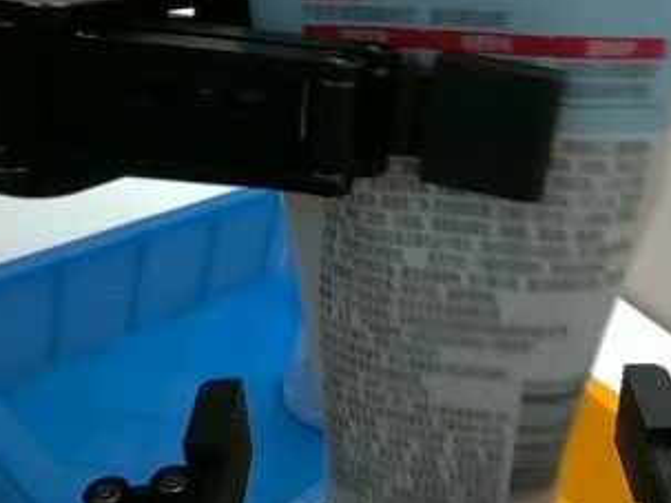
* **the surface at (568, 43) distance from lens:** 11.5 cm
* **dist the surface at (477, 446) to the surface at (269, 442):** 28.3 cm
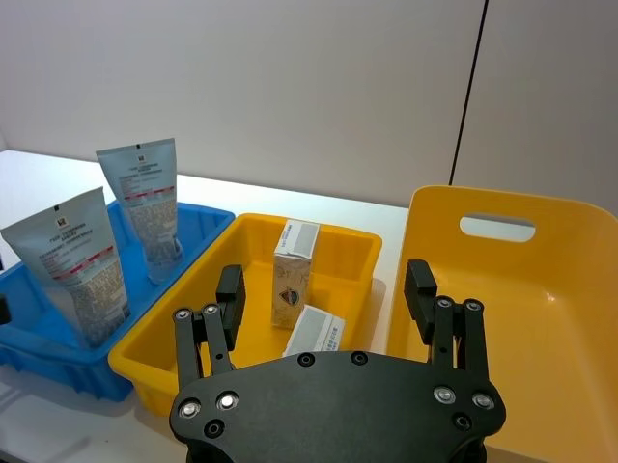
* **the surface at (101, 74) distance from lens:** 63.0 cm
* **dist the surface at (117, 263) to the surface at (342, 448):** 28.6 cm
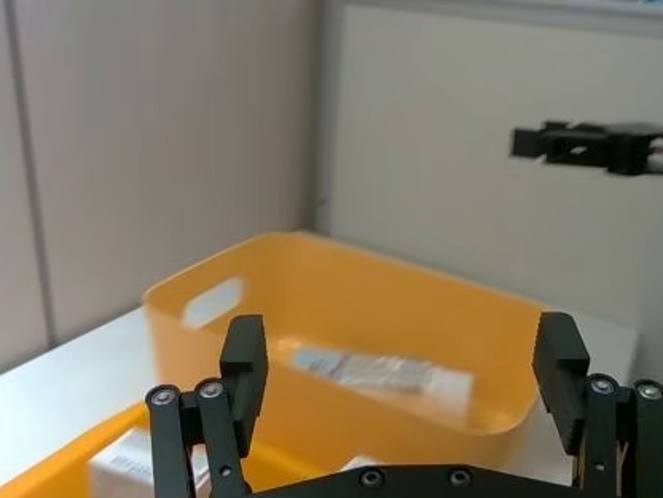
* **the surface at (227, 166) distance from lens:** 74.1 cm
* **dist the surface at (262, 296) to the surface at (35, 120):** 24.1 cm
